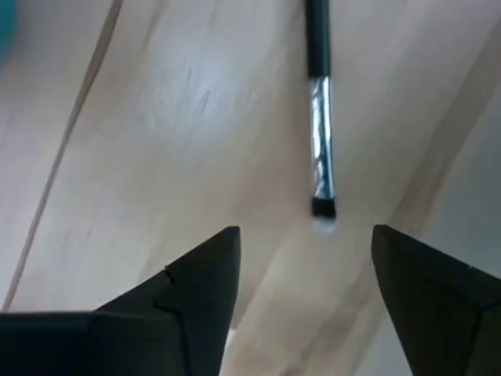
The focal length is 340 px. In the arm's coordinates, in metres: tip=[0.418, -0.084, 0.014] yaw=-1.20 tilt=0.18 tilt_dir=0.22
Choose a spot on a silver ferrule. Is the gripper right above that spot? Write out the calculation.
Silver ferrule: pixel (319, 84)
Where the gripper would land: (308, 223)
Gap right in the image: about 0.002 m
Gap up in the image: about 0.051 m
Image right, in the arm's axes = (cos(yaw), sin(yaw)) = (cos(-1.20), sin(-1.20)) = (0.362, -0.932)
Image up, in the arm's axes = (-sin(yaw), cos(yaw)) = (0.932, 0.362)
Move = gap right * image right + gap up * image up = 0.002 * (0.362, -0.932) + 0.051 * (0.932, 0.362) = (0.048, 0.017) m
New position = tip + move = (0.418, -0.084) + (0.048, 0.017) = (0.466, -0.067) m
Length of the move = sqrt(0.048^2 + 0.017^2) = 0.051 m
Lined up (within 0.02 m)? 0.051 >= 0.02, so no
